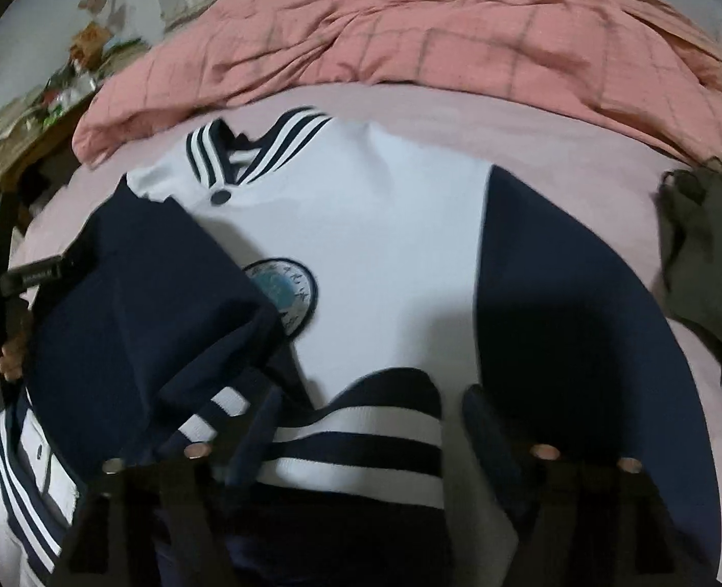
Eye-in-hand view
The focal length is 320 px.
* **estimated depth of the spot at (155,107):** 399 mm.
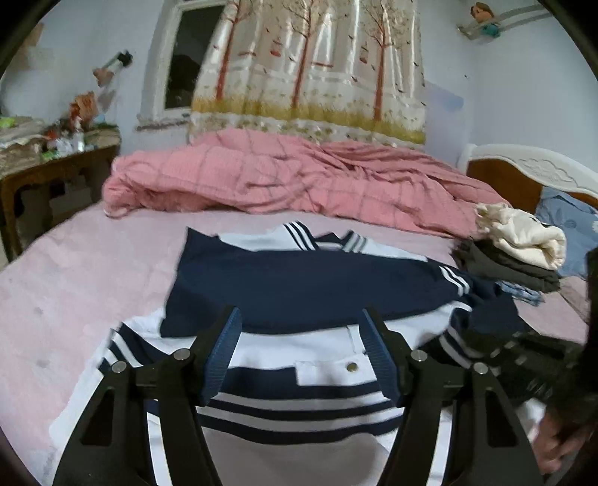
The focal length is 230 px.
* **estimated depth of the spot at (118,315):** 227 mm.
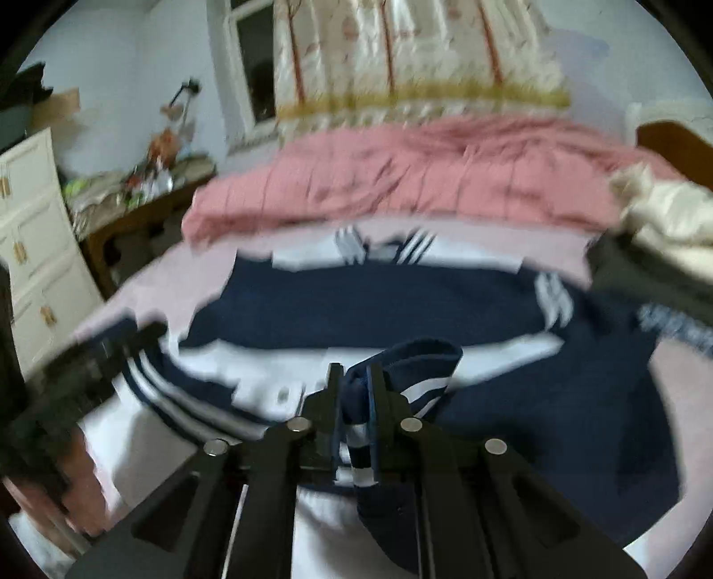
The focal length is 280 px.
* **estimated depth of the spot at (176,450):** 186 mm.
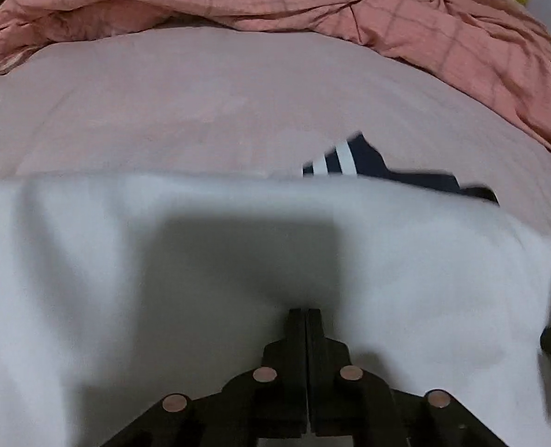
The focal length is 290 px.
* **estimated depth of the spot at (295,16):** 353 mm.
